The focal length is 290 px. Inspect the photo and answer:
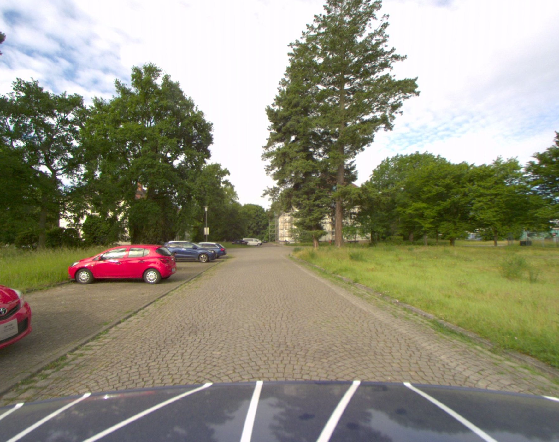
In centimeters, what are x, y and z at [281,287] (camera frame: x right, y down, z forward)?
(1, 230, 984)

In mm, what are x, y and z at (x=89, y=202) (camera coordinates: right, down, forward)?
(-18644, -1738, 26856)

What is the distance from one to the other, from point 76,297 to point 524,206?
39.6 meters

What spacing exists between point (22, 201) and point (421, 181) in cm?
4421

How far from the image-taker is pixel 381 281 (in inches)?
381

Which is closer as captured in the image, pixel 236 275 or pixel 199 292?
pixel 199 292

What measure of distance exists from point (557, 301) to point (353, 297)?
4482 mm

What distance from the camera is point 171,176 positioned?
37308 mm

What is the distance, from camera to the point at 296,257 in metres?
25.5

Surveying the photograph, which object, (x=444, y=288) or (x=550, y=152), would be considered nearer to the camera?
(x=444, y=288)

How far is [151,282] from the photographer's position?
33.5 ft

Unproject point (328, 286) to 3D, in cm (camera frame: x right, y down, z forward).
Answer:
(172, 236, 1035)

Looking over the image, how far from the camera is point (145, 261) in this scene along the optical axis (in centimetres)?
1028

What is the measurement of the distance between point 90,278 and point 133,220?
2844 cm

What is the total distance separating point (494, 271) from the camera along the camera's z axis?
13.1 metres

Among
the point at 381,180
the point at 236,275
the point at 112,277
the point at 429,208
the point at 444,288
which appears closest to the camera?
the point at 444,288

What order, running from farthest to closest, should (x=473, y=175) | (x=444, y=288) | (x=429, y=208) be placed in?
(x=429, y=208), (x=473, y=175), (x=444, y=288)

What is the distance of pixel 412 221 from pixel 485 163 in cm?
1060

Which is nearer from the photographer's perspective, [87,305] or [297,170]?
[87,305]

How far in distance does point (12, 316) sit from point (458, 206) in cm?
4462

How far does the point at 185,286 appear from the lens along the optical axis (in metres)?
10.8

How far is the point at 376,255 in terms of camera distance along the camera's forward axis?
1972cm

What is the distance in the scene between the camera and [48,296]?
8494mm
